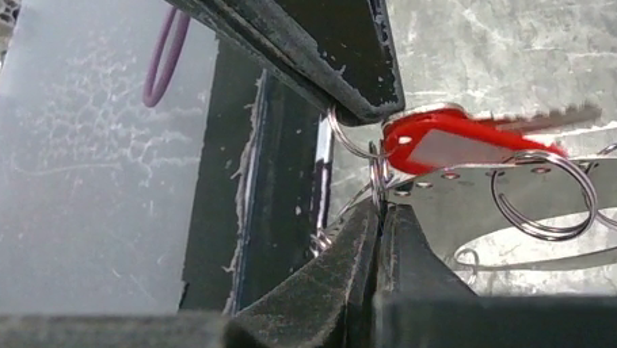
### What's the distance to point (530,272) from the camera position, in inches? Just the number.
10.6

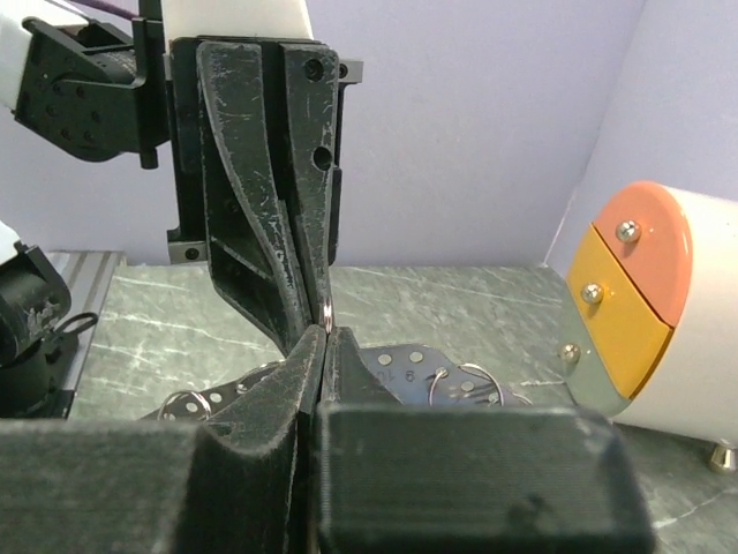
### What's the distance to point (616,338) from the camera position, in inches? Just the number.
18.9

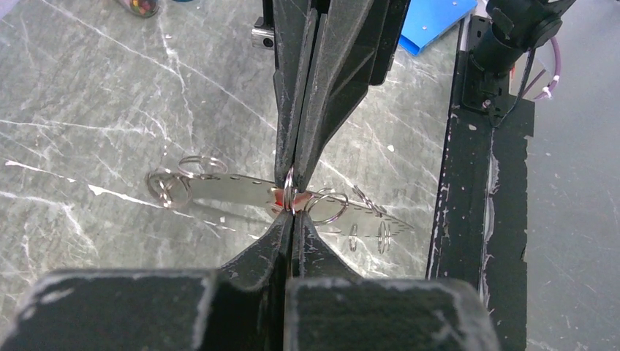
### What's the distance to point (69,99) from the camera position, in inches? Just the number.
17.4

